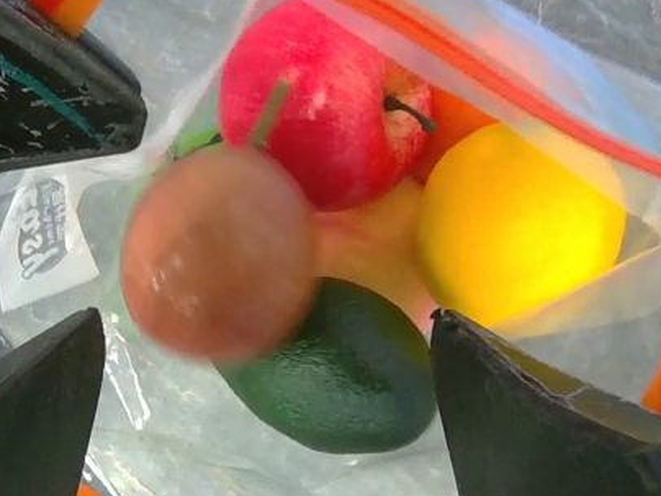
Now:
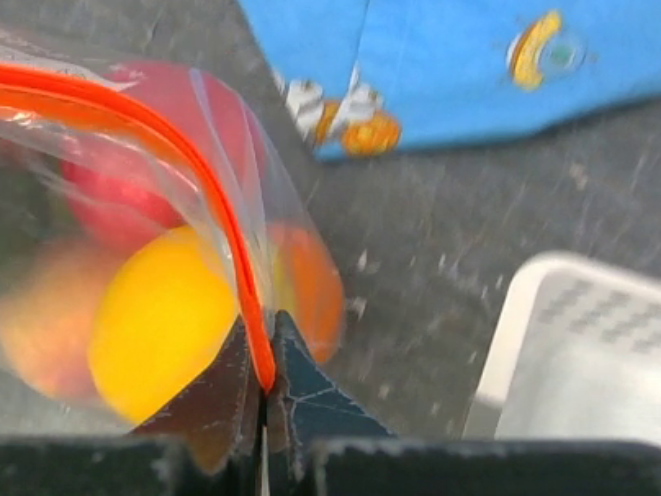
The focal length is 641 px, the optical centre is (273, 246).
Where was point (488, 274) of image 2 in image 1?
out of view
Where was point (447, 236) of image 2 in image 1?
out of view
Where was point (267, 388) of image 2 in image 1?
on the gripper
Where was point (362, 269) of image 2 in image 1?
out of view
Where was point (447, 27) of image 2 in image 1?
out of view
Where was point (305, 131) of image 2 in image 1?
out of view
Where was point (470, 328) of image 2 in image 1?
out of view
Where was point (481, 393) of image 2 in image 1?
out of view
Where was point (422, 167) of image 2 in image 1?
out of view
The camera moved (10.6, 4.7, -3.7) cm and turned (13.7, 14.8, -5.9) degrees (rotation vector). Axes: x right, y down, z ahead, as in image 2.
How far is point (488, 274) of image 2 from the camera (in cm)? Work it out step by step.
In image 1: out of view, so can't triangulate
Estimated depth ≈ 33.7 cm
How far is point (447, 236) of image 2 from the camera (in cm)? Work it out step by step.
In image 1: out of view, so can't triangulate
Estimated depth ≈ 34.6 cm
